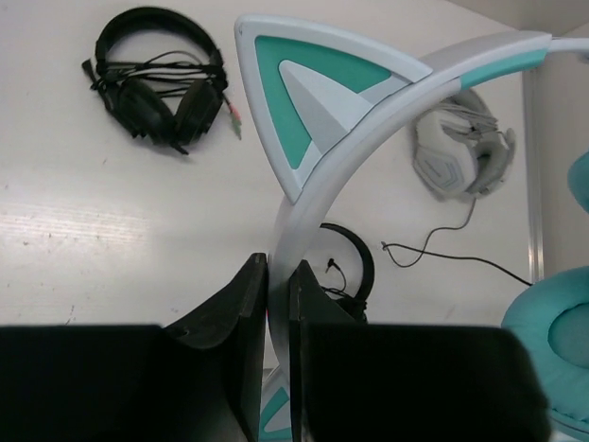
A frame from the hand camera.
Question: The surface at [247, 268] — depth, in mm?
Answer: 127 millimeters.

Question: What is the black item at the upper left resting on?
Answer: A pale, whitish surface

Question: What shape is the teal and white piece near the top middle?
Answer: It is roughly triangular, like a pointed cat ear.

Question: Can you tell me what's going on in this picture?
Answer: A black gripper holds a white and teal headset with cat-ear shapes above a pale surface where black and grey-white headphones are lying.

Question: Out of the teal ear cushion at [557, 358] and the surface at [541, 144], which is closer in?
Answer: The teal ear cushion at [557, 358].

